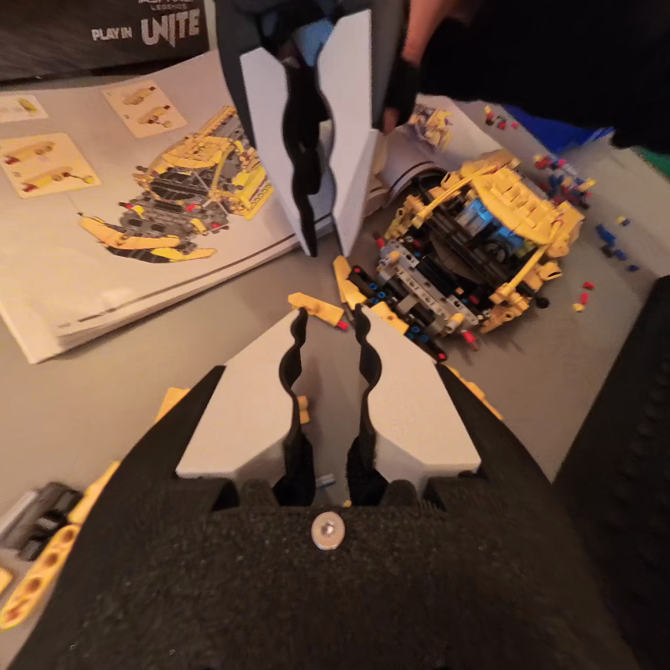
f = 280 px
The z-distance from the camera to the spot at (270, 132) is 150 millimeters.
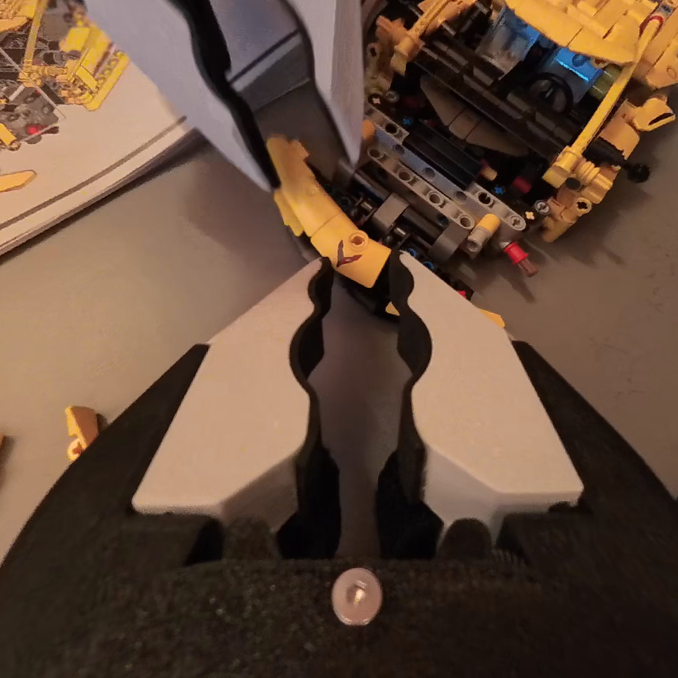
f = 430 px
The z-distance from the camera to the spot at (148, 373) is 153 millimeters.
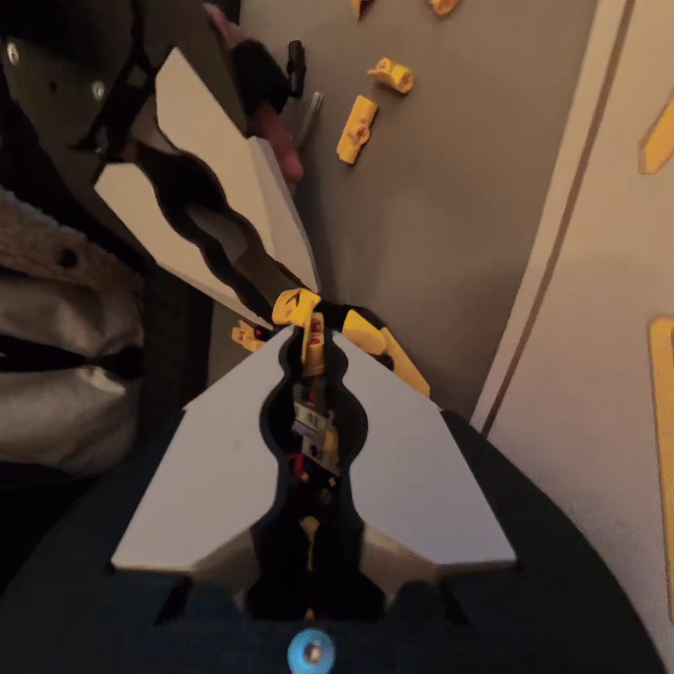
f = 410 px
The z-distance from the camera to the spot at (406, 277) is 166 millimeters.
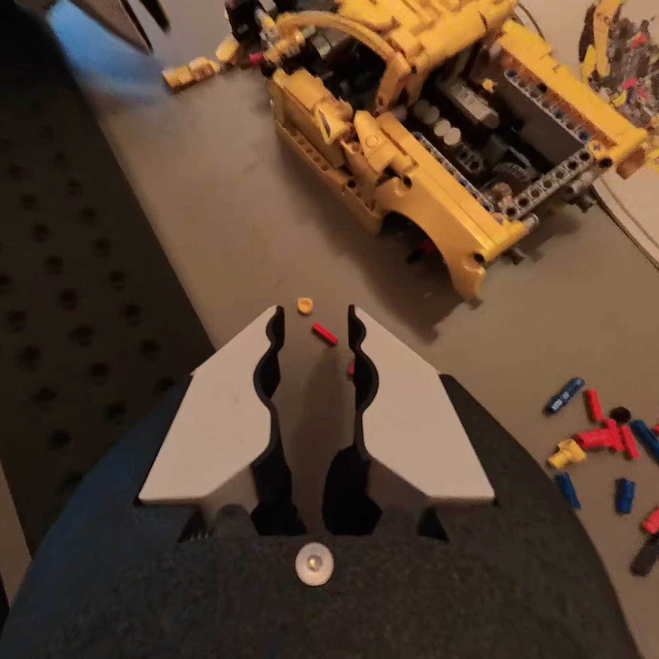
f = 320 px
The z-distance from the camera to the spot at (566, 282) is 189 millimeters.
